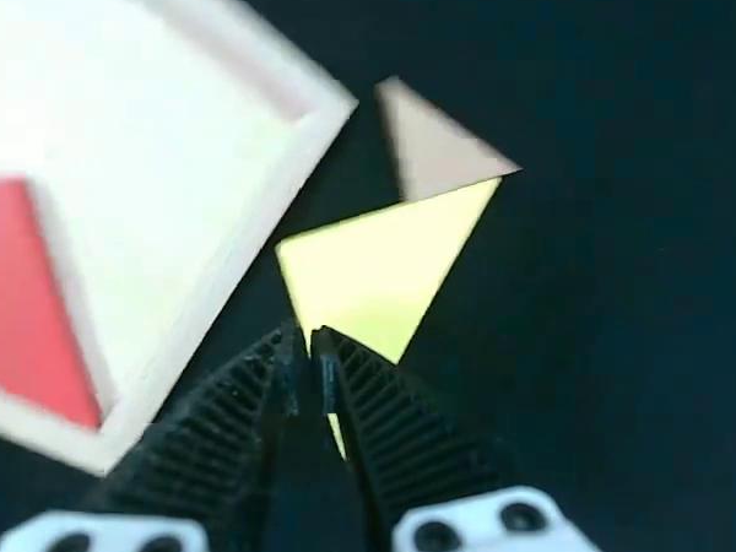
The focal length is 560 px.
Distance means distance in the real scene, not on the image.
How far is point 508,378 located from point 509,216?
0.057 metres

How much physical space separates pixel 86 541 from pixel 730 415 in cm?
24.3

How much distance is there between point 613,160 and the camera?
189mm

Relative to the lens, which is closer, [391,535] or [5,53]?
[391,535]

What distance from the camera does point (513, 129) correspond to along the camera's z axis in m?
0.178

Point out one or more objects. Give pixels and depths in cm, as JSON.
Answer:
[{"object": "yellow triangle", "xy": [378, 269], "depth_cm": 17.3}]

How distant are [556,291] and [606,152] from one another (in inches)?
1.93

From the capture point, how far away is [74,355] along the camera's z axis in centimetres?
15.0

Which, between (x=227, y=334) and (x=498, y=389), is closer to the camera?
(x=227, y=334)

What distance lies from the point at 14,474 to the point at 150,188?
8.8cm

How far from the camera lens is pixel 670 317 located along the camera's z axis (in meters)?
0.210

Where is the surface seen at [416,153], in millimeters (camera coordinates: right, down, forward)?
(15, -37, 167)

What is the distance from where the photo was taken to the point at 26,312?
14.4 centimetres

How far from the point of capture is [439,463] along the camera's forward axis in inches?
3.59

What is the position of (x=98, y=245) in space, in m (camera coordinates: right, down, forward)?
(-0.073, -0.008, 0.149)

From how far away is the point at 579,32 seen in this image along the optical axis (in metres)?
0.177

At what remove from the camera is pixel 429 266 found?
0.583 feet

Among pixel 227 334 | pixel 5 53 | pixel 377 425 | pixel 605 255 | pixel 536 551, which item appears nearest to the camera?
pixel 536 551
